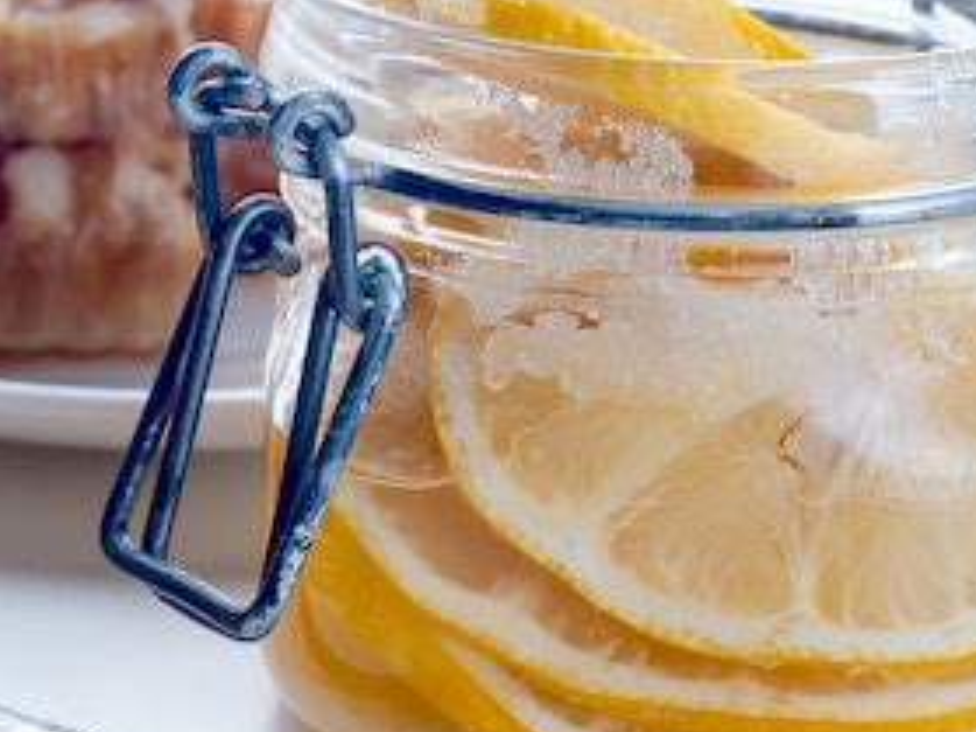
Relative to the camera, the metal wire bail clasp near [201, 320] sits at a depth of 0.48 m.
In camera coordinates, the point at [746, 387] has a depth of 0.47 m.
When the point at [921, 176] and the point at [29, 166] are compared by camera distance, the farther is the point at [29, 166].
